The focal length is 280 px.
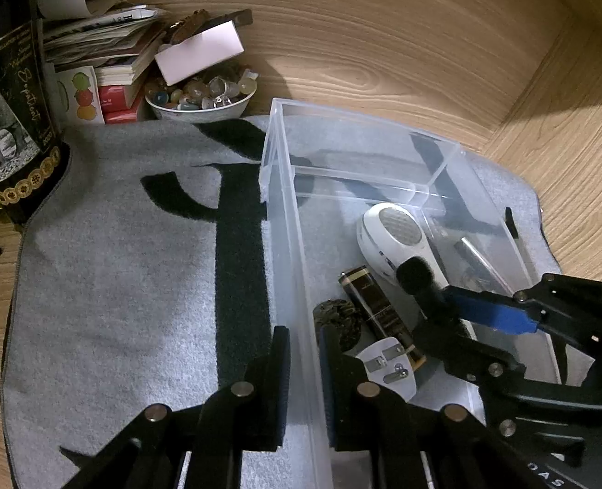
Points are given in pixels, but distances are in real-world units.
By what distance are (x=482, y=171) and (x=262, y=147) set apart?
0.969 ft

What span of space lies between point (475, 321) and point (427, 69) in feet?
1.086

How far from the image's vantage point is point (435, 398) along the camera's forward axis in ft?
0.515

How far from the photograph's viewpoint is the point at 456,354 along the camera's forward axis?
0.351 feet

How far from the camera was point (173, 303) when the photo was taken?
6.11 inches

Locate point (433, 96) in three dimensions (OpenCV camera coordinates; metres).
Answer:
(0.187, -0.215, 0.335)

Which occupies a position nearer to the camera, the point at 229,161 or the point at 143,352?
the point at 143,352

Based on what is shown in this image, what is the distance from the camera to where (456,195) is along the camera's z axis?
0.212 m

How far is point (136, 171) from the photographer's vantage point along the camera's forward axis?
0.654ft

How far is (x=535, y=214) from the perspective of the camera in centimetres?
31.3

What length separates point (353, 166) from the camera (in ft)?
0.731

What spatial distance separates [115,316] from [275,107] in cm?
16.3

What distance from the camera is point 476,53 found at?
0.877ft

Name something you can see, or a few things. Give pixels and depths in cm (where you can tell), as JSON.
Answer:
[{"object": "clear plastic bin", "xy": [287, 243]}, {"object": "white plug adapter", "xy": [388, 367], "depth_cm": 13.2}, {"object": "grey mat", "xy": [121, 298], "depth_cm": 14.8}, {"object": "wooden bench", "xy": [398, 36], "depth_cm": 25.7}]

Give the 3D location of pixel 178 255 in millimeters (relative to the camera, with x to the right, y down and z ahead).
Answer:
(-80, 6, 173)

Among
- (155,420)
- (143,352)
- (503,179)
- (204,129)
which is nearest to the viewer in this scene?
(155,420)

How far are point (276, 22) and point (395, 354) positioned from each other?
31.9cm

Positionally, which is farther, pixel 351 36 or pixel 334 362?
pixel 351 36
